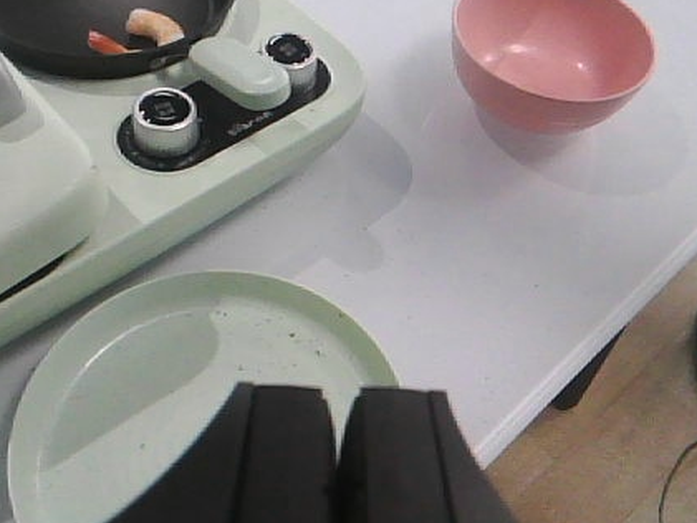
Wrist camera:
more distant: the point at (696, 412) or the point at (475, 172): The point at (696, 412).
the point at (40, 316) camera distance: 387 mm.
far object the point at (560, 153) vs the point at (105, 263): The point at (560, 153).
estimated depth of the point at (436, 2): 634 mm.
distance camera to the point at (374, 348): 421 mm.
